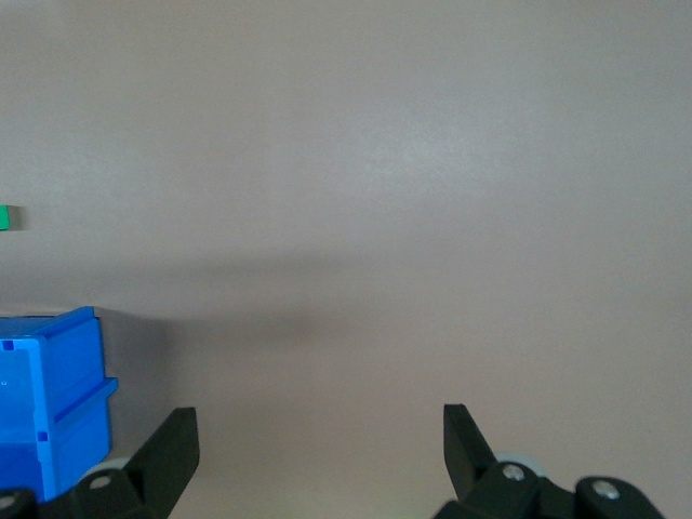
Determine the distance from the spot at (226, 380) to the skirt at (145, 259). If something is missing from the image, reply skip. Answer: skip
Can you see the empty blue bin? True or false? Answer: true
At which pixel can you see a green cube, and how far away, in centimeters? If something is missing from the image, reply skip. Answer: (5, 220), 60.9 cm
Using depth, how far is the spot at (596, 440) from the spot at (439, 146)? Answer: 51.7 cm
